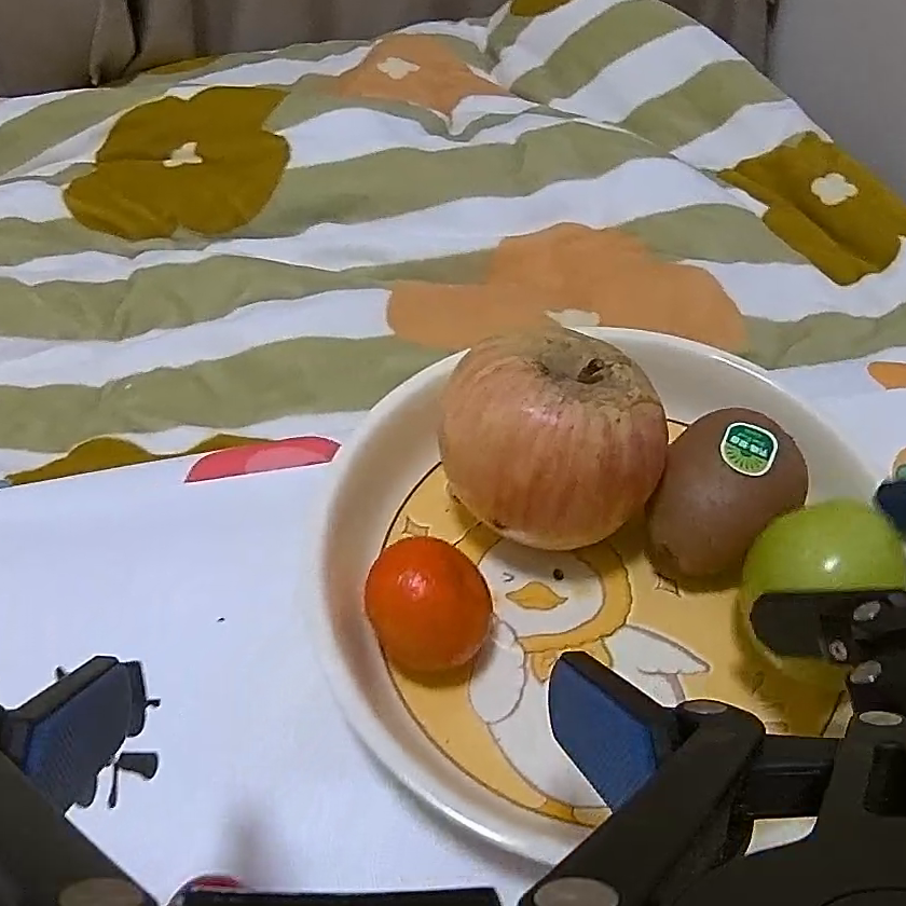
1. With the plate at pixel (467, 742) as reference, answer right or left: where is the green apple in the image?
right
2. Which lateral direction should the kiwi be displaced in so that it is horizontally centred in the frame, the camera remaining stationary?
left
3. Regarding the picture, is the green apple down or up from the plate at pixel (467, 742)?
up
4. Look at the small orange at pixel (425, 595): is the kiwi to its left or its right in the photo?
right
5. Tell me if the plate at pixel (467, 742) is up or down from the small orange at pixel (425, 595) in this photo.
down
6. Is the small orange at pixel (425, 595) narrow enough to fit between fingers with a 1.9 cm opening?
no
